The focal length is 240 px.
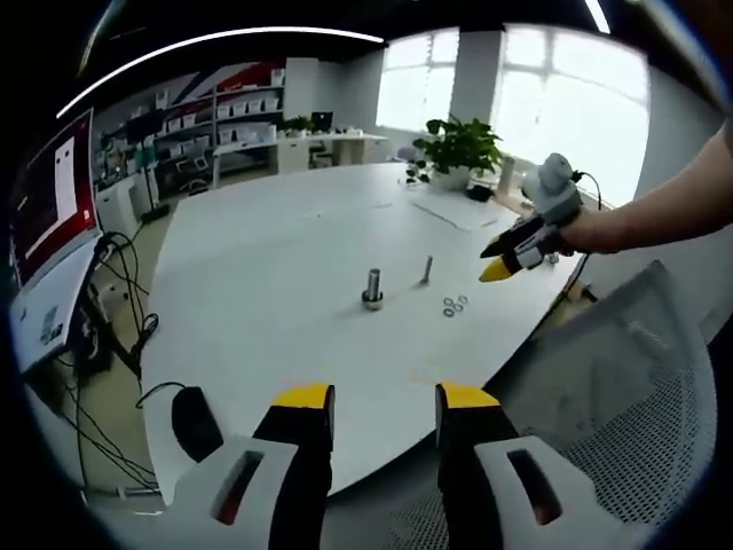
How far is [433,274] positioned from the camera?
491mm

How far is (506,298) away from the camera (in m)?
0.451

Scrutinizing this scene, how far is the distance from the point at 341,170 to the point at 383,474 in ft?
4.070

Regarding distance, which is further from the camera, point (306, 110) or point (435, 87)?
point (306, 110)

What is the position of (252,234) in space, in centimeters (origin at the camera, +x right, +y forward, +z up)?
(-33.6, 56.3, 11.7)

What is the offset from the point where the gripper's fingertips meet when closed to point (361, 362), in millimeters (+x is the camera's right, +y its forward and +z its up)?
(-24, 191, -63)

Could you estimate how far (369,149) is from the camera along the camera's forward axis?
10.548ft

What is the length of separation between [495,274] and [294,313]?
12.20 inches

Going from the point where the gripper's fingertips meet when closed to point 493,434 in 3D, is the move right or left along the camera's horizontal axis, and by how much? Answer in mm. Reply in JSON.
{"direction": "right", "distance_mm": 40}

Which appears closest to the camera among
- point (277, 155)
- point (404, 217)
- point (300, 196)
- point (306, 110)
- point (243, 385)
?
point (243, 385)

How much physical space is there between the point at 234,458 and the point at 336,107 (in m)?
6.177

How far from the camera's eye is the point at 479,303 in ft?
1.419

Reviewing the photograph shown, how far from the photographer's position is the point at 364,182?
3.207 ft

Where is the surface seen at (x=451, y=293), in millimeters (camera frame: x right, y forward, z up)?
(134, 447, -28)

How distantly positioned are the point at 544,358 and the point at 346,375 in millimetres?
308

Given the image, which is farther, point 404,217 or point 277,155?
point 277,155

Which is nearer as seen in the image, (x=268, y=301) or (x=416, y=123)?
(x=268, y=301)

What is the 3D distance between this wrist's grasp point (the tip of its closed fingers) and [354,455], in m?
0.171

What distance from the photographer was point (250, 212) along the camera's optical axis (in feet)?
2.203

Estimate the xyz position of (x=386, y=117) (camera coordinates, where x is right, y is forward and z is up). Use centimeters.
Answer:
(9.5, 366.2, 289.2)

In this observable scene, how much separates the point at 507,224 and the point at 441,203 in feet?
0.865

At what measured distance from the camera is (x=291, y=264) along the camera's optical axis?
47.7cm

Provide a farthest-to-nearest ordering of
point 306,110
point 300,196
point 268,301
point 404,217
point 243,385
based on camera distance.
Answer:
point 306,110 → point 300,196 → point 404,217 → point 268,301 → point 243,385

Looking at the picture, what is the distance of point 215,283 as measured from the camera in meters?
0.404

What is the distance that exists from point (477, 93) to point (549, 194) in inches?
116.59

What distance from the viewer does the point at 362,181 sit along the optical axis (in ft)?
3.232

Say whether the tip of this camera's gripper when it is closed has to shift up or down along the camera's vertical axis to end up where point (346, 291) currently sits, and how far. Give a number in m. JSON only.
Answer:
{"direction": "up", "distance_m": 0.028}
